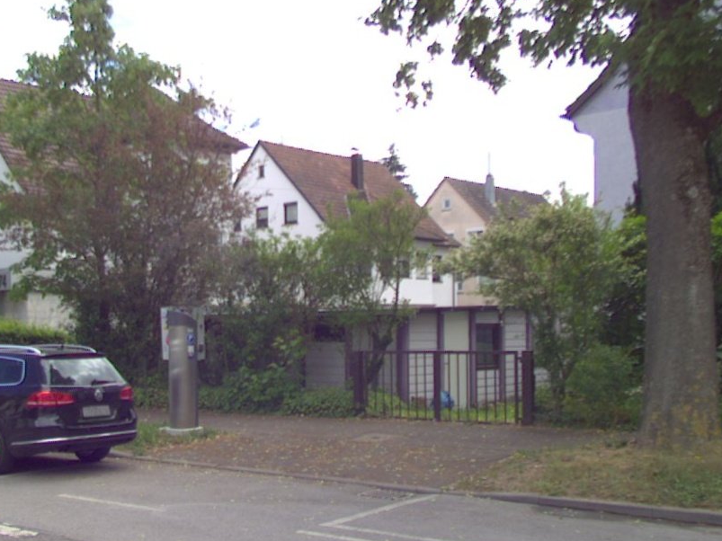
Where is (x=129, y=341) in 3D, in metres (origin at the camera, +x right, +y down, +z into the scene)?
(-5.15, 1.52, 19.51)

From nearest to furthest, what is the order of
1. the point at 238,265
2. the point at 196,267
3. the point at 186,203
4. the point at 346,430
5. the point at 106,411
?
the point at 106,411, the point at 346,430, the point at 238,265, the point at 186,203, the point at 196,267

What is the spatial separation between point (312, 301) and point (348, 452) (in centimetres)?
617

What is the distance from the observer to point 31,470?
10.5 m

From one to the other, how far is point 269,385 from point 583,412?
5.62 metres

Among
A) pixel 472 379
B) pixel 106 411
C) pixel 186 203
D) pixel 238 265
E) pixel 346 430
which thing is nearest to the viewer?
pixel 106 411

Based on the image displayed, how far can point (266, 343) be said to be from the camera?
16.8 metres

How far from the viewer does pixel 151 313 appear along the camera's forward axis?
18.1 metres

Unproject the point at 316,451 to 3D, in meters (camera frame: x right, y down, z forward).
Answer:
(-0.59, 2.32, 11.73)

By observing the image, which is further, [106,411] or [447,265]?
[447,265]

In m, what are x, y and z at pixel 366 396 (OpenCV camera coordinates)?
(0.07, 2.08, 15.26)

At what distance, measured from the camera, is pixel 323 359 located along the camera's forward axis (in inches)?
733

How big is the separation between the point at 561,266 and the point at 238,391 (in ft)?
20.9

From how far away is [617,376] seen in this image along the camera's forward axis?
13.3m

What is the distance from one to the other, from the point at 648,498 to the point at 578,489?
0.62m

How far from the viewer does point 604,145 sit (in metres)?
21.8

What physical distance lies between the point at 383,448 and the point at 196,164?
8.33m

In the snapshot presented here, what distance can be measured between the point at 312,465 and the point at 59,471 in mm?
3090

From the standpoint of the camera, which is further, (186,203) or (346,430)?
(186,203)

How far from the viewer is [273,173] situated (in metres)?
47.0

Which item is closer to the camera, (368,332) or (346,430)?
(346,430)

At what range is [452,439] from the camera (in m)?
12.5

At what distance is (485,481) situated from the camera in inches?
373
